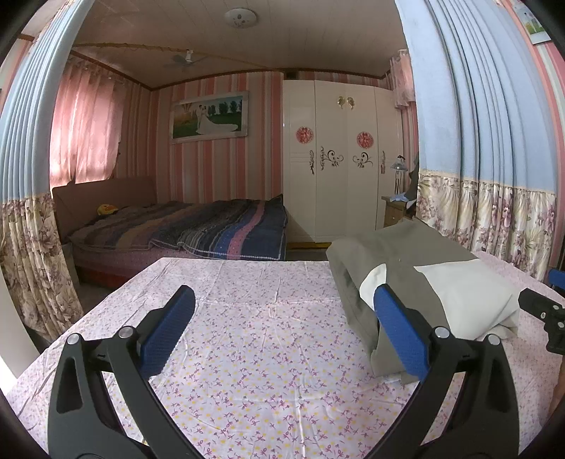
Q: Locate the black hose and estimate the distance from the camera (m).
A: Not in the image
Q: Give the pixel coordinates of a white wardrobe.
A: column 335, row 169
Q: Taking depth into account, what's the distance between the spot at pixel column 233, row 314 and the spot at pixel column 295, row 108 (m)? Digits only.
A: 2.65
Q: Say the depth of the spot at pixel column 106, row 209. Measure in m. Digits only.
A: 1.96
